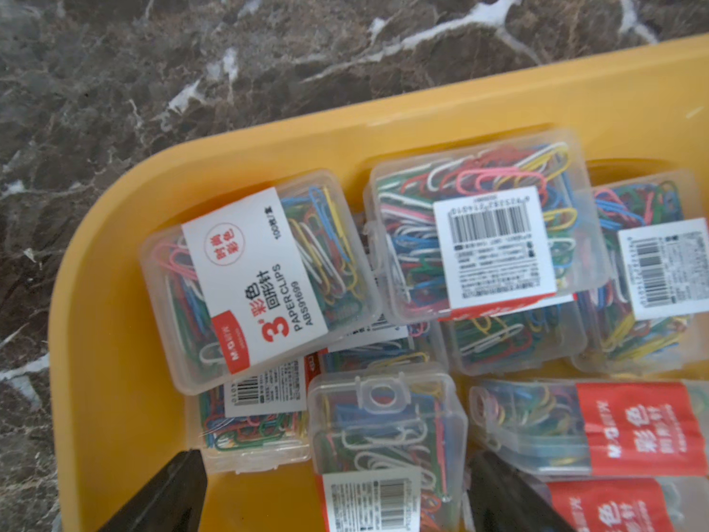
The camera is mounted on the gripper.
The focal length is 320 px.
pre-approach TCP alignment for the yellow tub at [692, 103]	0.116 m to the right, 0.091 m up
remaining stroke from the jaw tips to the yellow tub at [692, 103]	0.055 m
